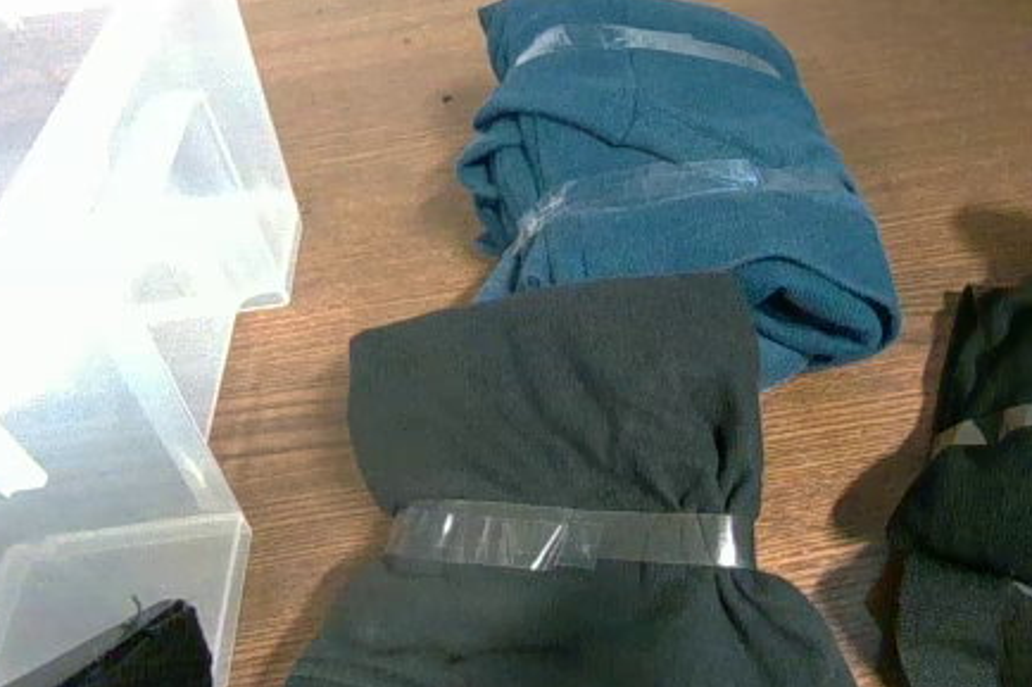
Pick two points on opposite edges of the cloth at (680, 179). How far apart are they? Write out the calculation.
Actual size ≈ 15.0 cm
Edges: (476, 116), (881, 241)
Apparent size = √((881 − 476)² + (241 − 116)²) = 424 px
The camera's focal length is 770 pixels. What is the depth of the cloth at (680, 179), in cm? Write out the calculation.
Depth = focal length × actual size / apparent size = 770 × 15.0 / 424 = 27.2 cm
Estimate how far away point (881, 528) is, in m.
0.23
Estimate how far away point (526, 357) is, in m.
0.21
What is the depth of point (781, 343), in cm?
25.0
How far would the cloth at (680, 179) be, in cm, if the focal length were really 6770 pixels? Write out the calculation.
Depth = focal length × actual size / apparent size = 6770 × 15.0 / 424 = 239.5 cm
